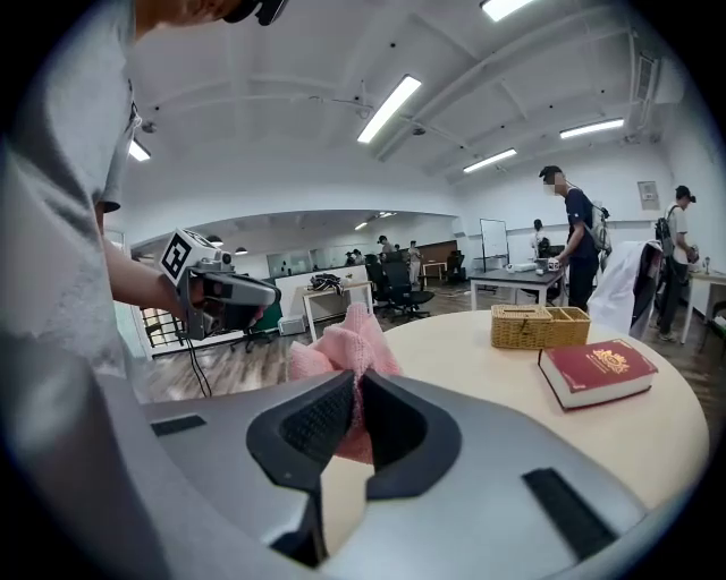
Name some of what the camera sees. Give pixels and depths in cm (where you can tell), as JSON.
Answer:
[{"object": "red book", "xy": [598, 373]}, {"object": "wicker box", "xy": [539, 325]}, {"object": "pink cloth", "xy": [343, 343], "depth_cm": 12.3}]

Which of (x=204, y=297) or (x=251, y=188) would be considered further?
(x=251, y=188)

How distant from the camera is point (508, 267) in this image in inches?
60.52

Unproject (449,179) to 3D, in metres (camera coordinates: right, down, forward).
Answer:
(2.609, -3.216, 4.260)

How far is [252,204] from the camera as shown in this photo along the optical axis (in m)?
2.644

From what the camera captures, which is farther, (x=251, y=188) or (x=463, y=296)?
(x=463, y=296)

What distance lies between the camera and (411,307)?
106.60 inches

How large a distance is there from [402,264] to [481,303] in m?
1.863

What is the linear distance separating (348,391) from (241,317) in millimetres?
213

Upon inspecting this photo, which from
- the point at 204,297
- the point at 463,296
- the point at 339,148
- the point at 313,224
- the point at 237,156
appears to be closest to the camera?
the point at 204,297

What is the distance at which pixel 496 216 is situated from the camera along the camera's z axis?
12.315 feet

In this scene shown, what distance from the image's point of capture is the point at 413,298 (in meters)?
2.440

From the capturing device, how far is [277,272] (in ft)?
14.622

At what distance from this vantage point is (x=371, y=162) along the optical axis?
132.87 inches

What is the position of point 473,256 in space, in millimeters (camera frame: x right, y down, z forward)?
(3369, -939, 4590)

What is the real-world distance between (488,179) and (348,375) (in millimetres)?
5747

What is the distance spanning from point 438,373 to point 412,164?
16.223 ft

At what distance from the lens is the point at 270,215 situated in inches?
113.86
